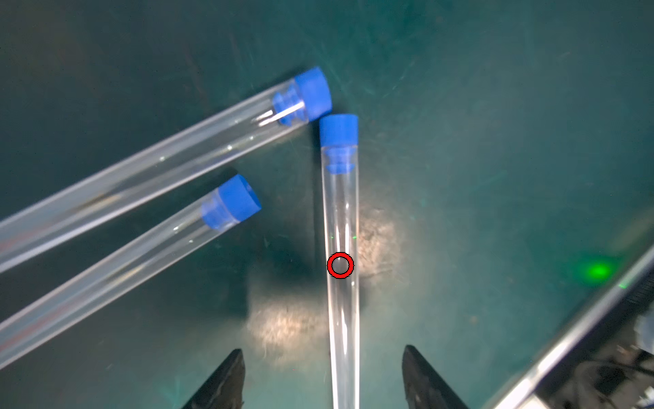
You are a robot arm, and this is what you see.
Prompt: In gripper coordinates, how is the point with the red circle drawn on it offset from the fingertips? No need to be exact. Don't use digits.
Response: one centimetre to the right, one centimetre up, three centimetres forward

